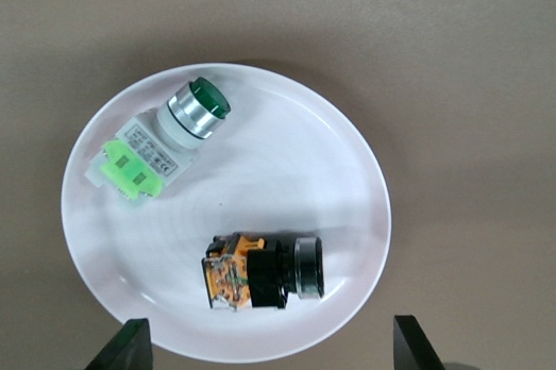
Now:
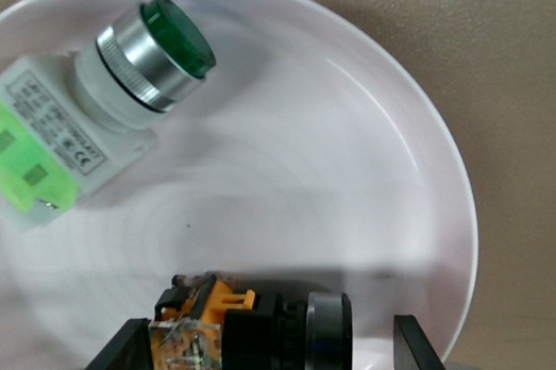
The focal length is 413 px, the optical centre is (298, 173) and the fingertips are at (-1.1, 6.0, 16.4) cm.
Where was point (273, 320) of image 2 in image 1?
[275, 254]
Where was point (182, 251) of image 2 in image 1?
[218, 220]
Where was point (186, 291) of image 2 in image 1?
[222, 243]
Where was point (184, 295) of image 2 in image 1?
[222, 245]
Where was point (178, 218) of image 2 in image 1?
[214, 200]
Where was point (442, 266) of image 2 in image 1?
[373, 214]
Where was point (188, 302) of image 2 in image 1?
[225, 249]
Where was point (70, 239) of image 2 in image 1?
[150, 218]
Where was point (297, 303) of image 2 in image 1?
[289, 245]
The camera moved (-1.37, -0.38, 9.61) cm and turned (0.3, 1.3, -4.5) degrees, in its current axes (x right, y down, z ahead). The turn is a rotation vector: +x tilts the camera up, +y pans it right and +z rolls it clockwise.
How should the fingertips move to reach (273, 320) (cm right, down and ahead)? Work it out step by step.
Match in image 1: (275, 254)
Lens distortion: small
Corrected for the turn = (275, 254) rotated by (-0.3, -1.3, 4.5) degrees = (259, 254)
Shift in y = 254 - 320 = -66 px
Pixels from centre = 254 - 173 = 81 px
Depth = (focal length * move down - pixels from centre * move ahead) / shift = (413 * (-0.38) - 81 * 9.61) / (-66) = (-156.94 - 778.41) / (-66) = -935.35 / (-66) = 14.2 cm
Right of the camera = (x - centre x) * depth / focal length = (273 - 298) * 14.2 / 413 = -0.9 cm
Down from the camera = (y - centre y) * depth / focal length = (320 - 173) * 14.2 / 413 = 5.1 cm
Offset = (right, down, depth) - fingertips = (-0.9, 5.1, 14.2) - (-1.1, 6.0, 16.4) = (0.2, -0.9, -2.2) cm
Would closing now pinch that exact spot? maybe
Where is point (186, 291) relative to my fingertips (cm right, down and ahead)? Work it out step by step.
Match in image 1: (222, 243)
Lens distortion: small
Corrected for the turn = (222, 243) rotated by (-0.3, -1.3, 4.5) degrees = (207, 239)
Shift in y = 239 - 291 = -52 px
Pixels from centre = 239 - 173 = 66 px
Depth = (focal length * move down - pixels from centre * move ahead) / shift = (413 * (-0.38) - 66 * 9.61) / (-52) = (-156.94 - 634.26) / (-52) = -791.2 / (-52) = 15.2 cm
Right of the camera = (x - centre x) * depth / focal length = (186 - 298) * 15.2 / 413 = -4.1 cm
Down from the camera = (y - centre y) * depth / focal length = (291 - 173) * 15.2 / 413 = 4.3 cm
Offset = (right, down, depth) - fingertips = (-4.1, 4.3, 15.2) - (-1.1, 6.0, 16.4) = (-3.0, -1.7, -1.2) cm
Would closing now pinch that exact spot? maybe
